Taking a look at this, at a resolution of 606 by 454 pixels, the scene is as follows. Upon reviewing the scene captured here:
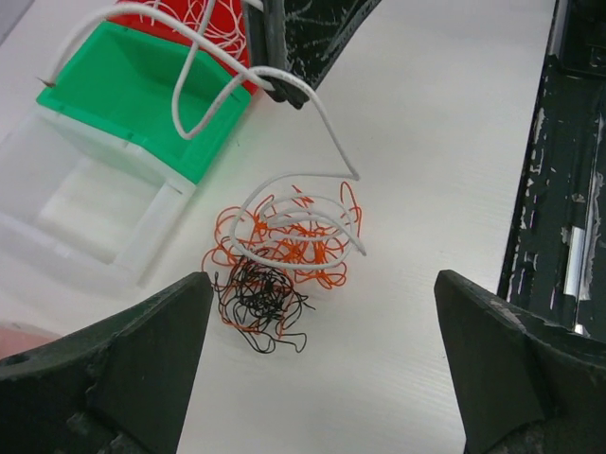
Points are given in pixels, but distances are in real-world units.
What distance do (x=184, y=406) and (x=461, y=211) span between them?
35.0 centimetres

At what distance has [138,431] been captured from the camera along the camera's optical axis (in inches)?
3.70

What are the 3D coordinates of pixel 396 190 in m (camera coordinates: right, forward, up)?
(0.098, 0.424, 0.038)

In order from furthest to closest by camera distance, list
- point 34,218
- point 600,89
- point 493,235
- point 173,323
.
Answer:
point 34,218, point 600,89, point 493,235, point 173,323

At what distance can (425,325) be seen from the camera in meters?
0.370

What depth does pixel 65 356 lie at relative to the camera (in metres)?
0.077

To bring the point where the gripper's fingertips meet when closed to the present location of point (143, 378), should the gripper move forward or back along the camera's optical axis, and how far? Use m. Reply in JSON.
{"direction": "back", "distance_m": 0.053}

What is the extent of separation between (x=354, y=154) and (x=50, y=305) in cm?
35.5

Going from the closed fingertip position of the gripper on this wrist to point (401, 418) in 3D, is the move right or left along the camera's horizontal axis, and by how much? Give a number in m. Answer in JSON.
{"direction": "right", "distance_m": 0.077}

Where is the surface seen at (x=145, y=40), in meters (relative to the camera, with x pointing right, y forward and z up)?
(-0.169, 0.448, 0.201)

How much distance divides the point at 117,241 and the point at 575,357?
452 millimetres

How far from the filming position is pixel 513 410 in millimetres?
85

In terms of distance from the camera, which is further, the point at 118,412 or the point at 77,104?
the point at 77,104

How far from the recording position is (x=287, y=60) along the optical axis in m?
0.104

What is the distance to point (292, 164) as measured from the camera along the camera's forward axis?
1.489ft

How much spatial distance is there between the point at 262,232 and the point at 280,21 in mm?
334

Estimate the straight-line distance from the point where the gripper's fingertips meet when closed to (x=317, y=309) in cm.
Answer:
24.8

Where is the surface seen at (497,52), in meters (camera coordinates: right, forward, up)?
(0.231, 0.470, 0.208)

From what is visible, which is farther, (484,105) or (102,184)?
(102,184)

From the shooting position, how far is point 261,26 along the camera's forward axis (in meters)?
0.102

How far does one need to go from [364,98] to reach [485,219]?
195 millimetres

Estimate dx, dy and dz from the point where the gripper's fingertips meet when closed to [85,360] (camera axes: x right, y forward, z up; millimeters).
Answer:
(-46, -74, -5)

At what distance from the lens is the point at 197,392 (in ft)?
1.245

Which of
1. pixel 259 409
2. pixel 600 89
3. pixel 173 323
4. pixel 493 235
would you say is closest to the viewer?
pixel 173 323

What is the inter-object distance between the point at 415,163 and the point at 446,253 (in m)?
0.104

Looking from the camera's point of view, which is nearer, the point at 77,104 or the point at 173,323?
the point at 173,323

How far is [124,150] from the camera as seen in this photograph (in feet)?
1.310
